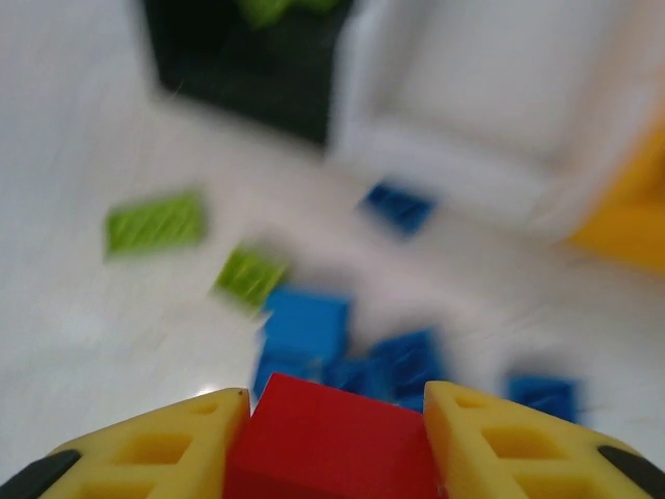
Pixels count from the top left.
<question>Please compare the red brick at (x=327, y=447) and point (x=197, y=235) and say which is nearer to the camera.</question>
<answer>The red brick at (x=327, y=447).</answer>
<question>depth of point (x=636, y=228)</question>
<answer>Approximately 6.8 in.</answer>
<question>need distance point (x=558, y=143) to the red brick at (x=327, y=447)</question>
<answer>Approximately 8.5 in.</answer>
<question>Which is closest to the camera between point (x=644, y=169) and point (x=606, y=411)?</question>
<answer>Point (x=644, y=169).</answer>
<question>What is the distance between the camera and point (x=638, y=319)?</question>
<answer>Approximately 8.1 in.</answer>
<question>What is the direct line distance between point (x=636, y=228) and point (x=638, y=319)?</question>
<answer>Approximately 2.4 in.</answer>
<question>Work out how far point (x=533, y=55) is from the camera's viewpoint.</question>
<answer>Approximately 9.1 in.</answer>
